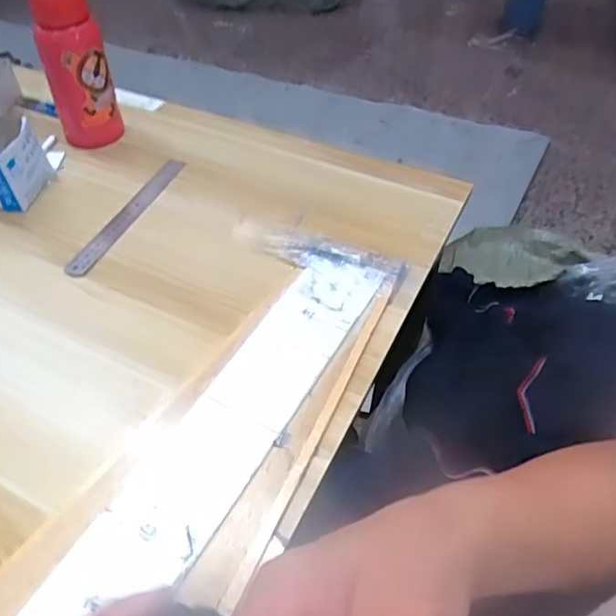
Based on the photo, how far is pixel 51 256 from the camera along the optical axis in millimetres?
616

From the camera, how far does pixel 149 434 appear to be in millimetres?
465

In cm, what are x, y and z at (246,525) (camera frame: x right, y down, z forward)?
(-4.6, 16.0, 41.4)

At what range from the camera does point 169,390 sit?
497mm

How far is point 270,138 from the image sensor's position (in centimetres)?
78.5

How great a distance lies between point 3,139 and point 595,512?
71.7 cm

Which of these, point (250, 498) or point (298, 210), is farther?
point (298, 210)

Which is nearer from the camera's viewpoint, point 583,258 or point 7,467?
point 7,467

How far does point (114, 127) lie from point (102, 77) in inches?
2.79

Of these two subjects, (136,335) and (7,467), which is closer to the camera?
(7,467)

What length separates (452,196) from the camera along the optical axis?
70.1cm

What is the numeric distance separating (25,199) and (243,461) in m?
0.435

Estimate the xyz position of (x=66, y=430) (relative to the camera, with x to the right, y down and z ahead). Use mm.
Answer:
(-205, 103, 468)

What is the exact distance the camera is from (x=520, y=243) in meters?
0.992

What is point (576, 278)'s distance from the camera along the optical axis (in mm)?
911

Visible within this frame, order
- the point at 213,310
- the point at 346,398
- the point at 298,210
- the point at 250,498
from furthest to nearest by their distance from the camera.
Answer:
the point at 298,210, the point at 213,310, the point at 346,398, the point at 250,498

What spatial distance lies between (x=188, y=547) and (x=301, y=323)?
22.6 centimetres

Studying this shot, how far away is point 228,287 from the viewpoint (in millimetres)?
591

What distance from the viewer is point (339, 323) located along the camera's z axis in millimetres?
546

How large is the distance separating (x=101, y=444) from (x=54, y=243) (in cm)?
28.6

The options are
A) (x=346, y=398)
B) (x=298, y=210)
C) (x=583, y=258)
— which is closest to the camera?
(x=346, y=398)

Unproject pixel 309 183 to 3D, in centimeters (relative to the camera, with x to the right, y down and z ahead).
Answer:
(0.0, -15.7, 72.4)

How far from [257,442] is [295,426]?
0.035 meters
